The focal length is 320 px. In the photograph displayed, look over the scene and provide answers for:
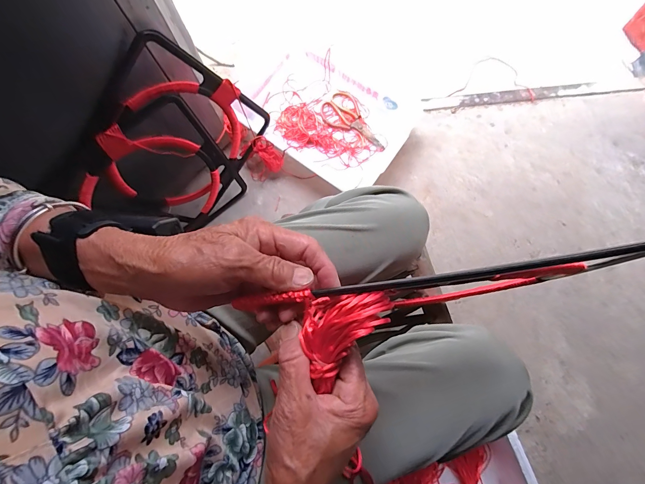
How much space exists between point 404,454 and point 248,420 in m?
0.15

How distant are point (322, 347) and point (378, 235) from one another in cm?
16.1

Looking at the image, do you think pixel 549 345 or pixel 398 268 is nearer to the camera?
pixel 398 268

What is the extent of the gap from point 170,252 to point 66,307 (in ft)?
0.27

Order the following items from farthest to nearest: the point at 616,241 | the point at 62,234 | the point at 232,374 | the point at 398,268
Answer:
the point at 616,241
the point at 398,268
the point at 232,374
the point at 62,234

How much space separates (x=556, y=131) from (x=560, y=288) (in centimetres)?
43.4

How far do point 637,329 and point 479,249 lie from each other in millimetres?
407

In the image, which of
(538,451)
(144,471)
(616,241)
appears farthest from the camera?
(616,241)

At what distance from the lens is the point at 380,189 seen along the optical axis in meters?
0.39

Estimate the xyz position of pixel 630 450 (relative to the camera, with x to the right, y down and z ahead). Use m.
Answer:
(0.696, 0.471, 0.729)

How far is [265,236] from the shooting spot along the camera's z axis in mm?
236

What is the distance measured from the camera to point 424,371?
1.058ft

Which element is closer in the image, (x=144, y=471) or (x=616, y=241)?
(x=144, y=471)

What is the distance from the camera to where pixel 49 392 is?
179 mm

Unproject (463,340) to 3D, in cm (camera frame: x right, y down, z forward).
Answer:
(14.7, 10.3, 33.7)

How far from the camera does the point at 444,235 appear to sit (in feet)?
2.72

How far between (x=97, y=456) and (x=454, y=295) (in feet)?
1.39

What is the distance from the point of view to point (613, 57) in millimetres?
932

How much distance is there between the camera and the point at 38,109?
19.78 inches

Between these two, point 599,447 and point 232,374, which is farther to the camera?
point 599,447

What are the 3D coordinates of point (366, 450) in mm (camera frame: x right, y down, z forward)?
(41, 195, 304)

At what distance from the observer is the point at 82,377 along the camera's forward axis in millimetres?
200

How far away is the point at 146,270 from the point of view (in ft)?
0.70
